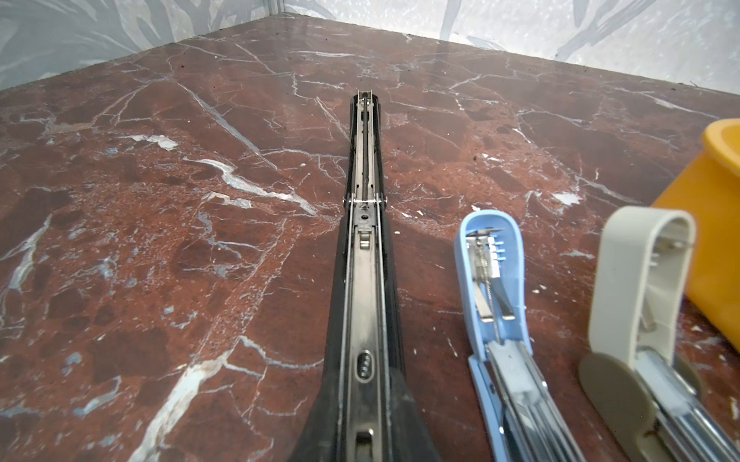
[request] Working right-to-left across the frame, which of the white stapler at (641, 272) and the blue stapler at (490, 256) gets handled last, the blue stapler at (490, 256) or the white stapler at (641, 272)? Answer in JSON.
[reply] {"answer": "the blue stapler"}
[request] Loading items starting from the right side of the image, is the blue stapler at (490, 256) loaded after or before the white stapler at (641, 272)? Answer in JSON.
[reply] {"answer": "after"}
